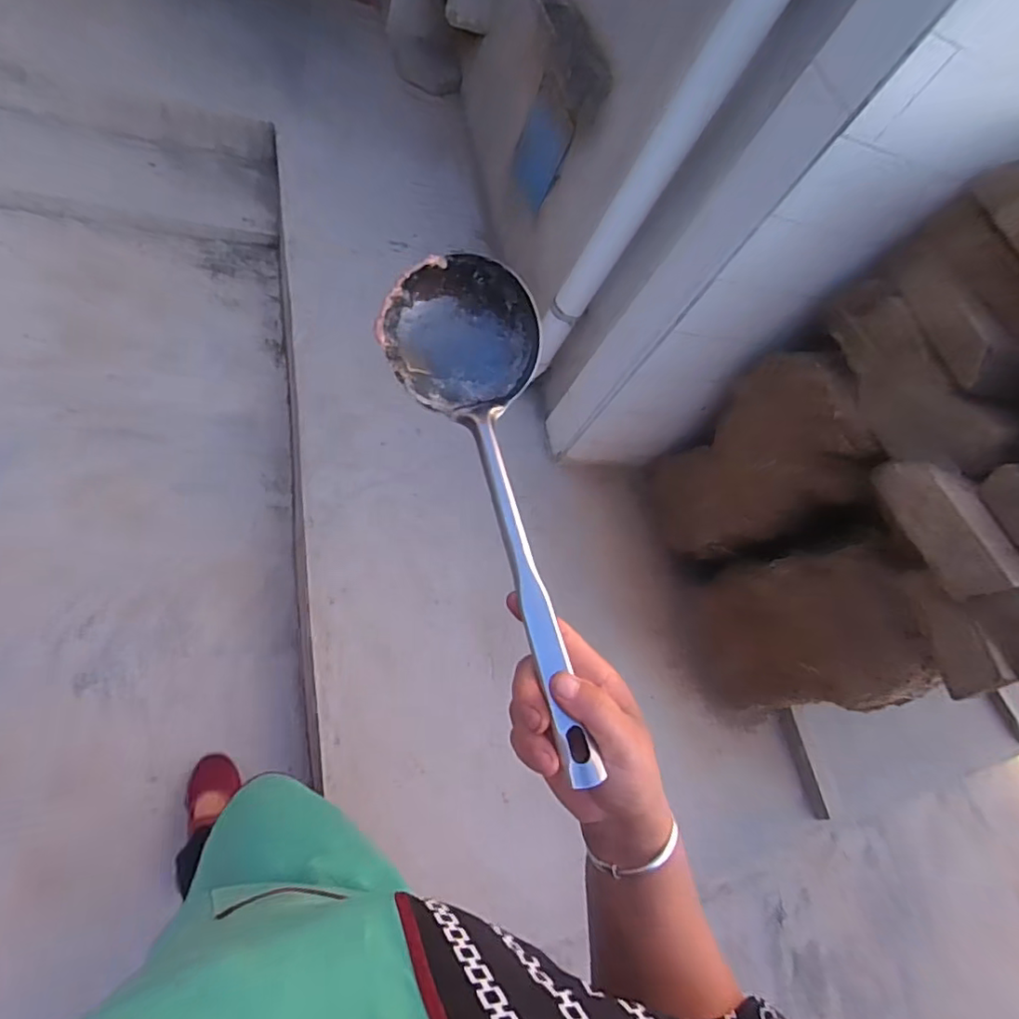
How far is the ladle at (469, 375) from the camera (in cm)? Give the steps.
Edges: (395, 287), (607, 779)
Physical size ≈ 34.3 cm
Size in pixels = sqrt((607 - 395)^2 + (779 - 287)^2) = 536 px
Focal length ≈ 580 px
Distance from the camera = focal length * physical size / size in pixels = 580 * 34.3 / 536 = 37.1 cm
